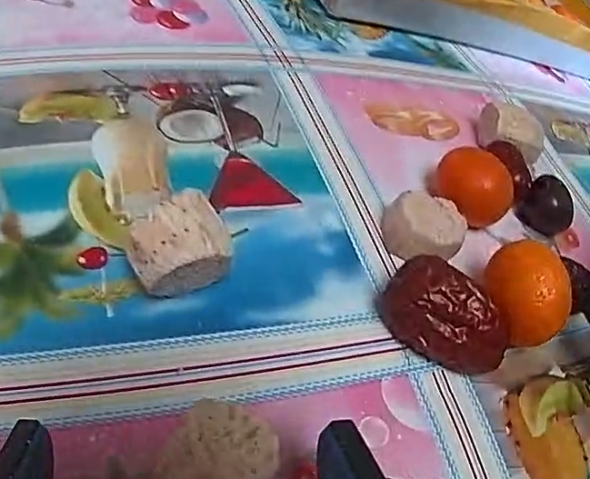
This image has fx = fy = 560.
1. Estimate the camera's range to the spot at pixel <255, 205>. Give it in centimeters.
19.3 cm.
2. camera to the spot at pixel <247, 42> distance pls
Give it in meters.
0.265 m.
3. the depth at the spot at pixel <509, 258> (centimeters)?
17.5 cm.
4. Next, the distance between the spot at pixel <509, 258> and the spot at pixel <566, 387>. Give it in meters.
0.057 m.
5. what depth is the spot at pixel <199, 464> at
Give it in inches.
4.9 in.
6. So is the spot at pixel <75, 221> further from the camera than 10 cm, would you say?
Yes.
